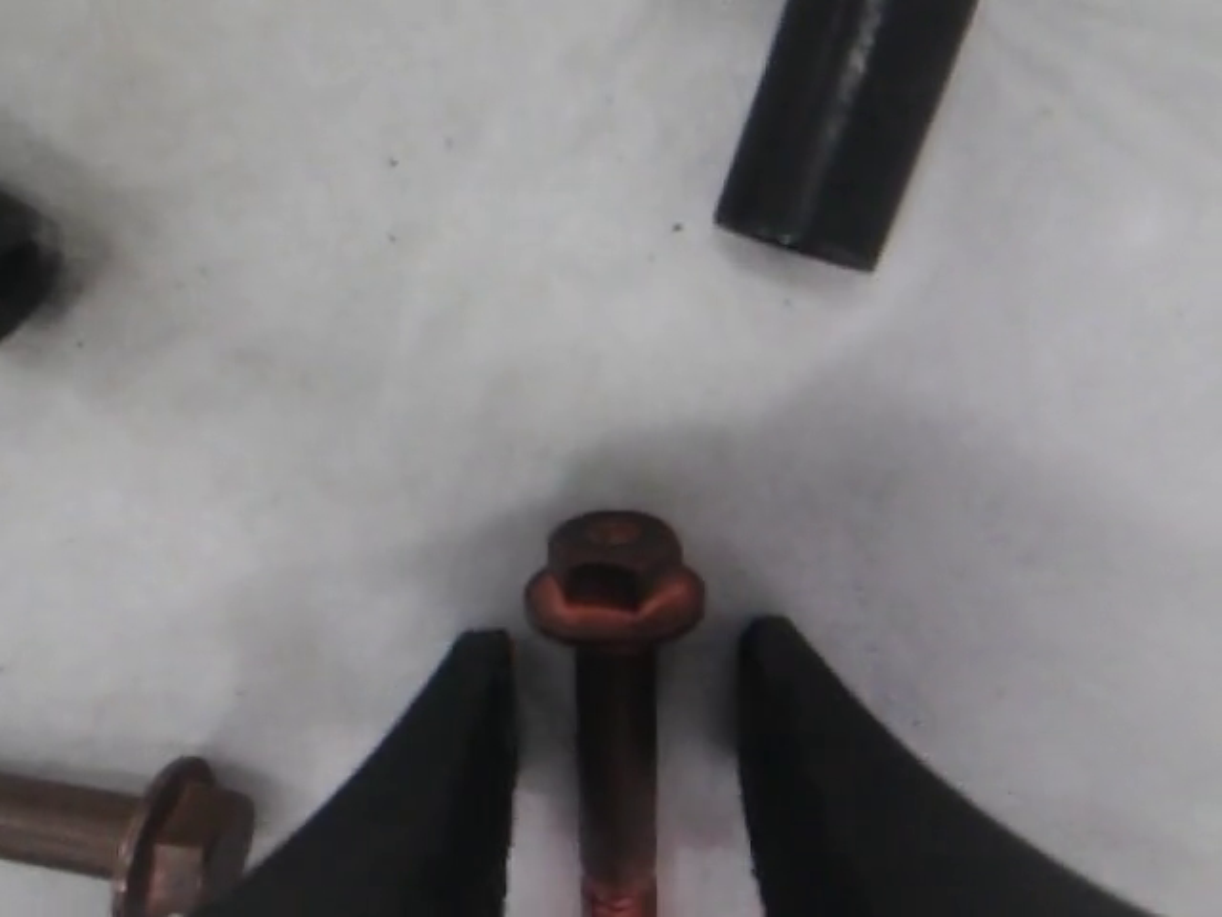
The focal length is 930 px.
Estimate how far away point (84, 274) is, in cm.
9.6
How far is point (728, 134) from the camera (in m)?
0.094
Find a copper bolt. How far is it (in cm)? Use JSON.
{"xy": [615, 734], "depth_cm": 9.9}
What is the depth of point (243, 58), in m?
0.091
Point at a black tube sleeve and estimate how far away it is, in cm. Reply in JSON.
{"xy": [844, 115], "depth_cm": 8.2}
